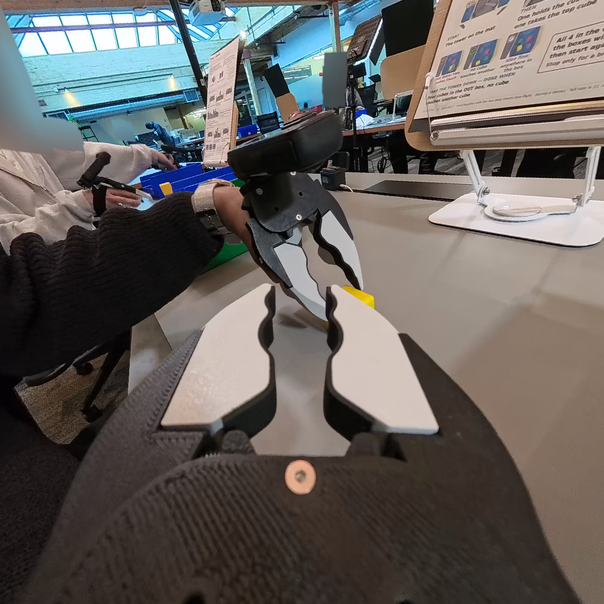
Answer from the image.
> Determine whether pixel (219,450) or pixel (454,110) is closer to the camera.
Of pixel (219,450) and pixel (454,110), the one in front from the camera's view is pixel (219,450).
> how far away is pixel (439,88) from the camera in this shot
The distance from the camera to pixel (439,88) is 37.0 cm.
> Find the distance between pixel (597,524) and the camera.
The distance between the camera and pixel (597,524) comes out to 13.8 cm.
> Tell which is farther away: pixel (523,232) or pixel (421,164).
Measured from the camera, the farther of pixel (523,232) and pixel (421,164) is pixel (421,164).
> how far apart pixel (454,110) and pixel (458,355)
The real-world distance between pixel (454,110) and pixel (458,355) is approximately 34.6 cm.
